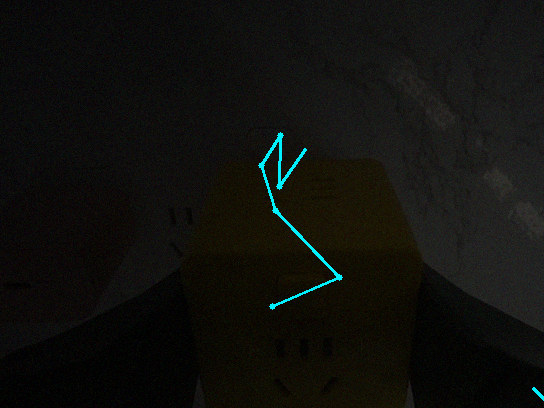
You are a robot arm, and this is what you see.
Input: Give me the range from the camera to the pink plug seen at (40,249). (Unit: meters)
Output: About 0.134 metres.
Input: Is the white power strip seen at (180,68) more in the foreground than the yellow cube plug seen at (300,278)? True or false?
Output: False.
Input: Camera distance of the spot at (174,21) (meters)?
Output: About 0.145 metres.
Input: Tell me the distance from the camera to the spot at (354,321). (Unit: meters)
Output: About 0.115 metres.
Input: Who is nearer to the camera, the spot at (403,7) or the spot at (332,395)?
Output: The spot at (332,395).
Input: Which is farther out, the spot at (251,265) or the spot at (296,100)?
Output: The spot at (296,100).
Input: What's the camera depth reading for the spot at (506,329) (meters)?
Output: About 0.083 metres.
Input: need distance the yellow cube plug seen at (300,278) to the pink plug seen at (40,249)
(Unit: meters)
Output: About 0.076 metres.
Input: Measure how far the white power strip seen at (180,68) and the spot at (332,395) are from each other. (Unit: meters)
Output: About 0.110 metres.
